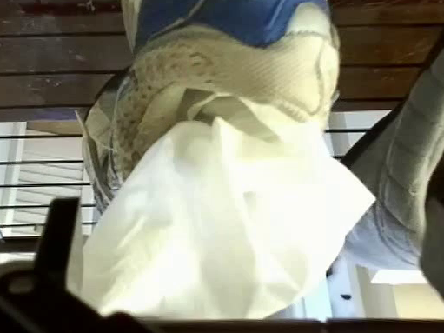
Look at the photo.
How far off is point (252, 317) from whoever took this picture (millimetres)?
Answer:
220
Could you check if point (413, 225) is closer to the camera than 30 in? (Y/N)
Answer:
Y
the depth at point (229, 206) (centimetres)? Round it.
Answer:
22
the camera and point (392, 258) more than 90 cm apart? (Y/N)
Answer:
N
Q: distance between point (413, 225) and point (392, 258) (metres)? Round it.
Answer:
0.05
